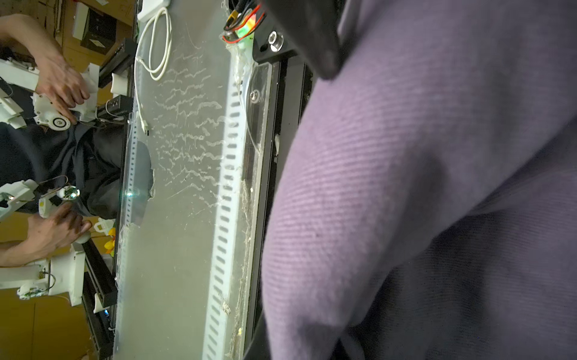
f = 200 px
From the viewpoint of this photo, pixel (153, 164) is 35.4 centimeters away.
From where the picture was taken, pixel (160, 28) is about 36.3 centimeters away.
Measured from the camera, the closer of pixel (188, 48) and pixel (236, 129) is pixel (236, 129).
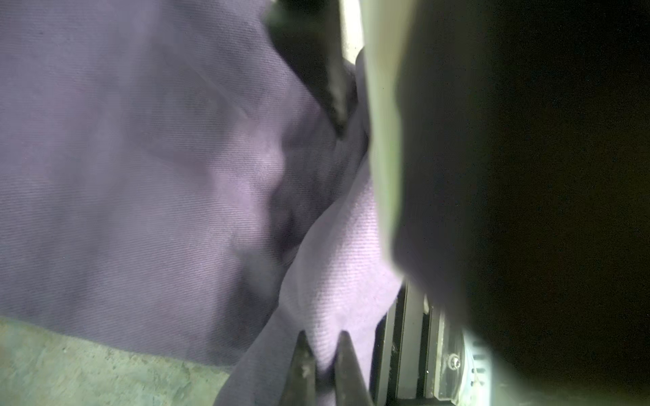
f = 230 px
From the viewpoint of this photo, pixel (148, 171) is 13.5 centimeters away.
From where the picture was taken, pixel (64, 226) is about 12.1 centimeters away.
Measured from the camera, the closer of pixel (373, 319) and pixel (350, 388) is pixel (350, 388).
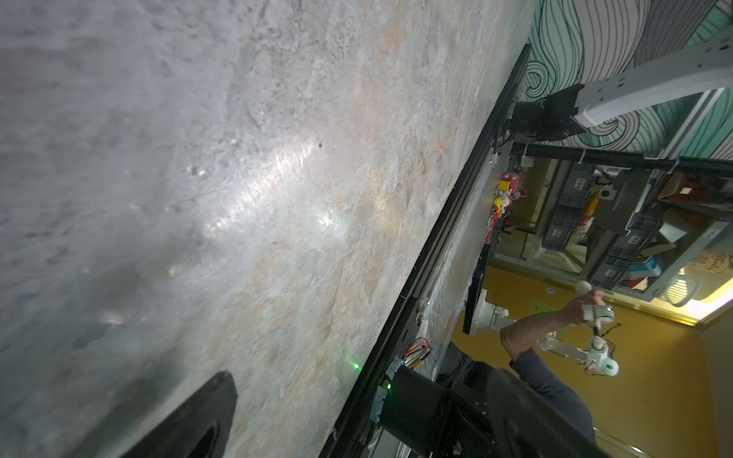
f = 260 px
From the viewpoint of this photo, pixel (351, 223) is 16.6 centimeters away.
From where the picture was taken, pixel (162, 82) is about 7.0 centimeters away.
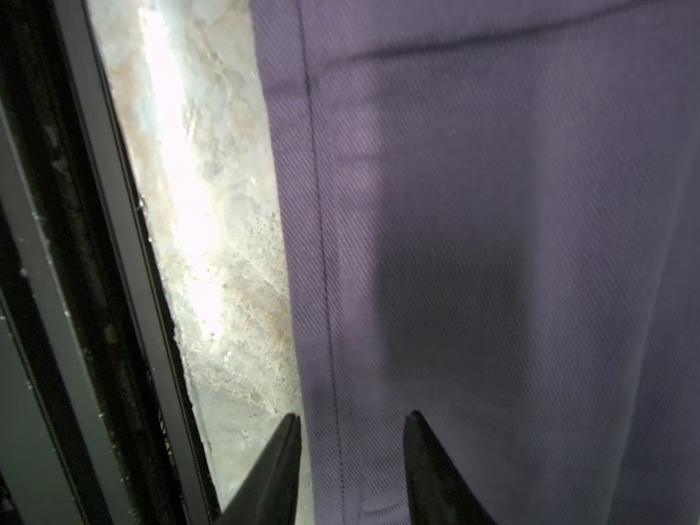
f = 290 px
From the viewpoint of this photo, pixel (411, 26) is 8.1 centimeters away.
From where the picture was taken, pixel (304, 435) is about 11.8 centimeters away.
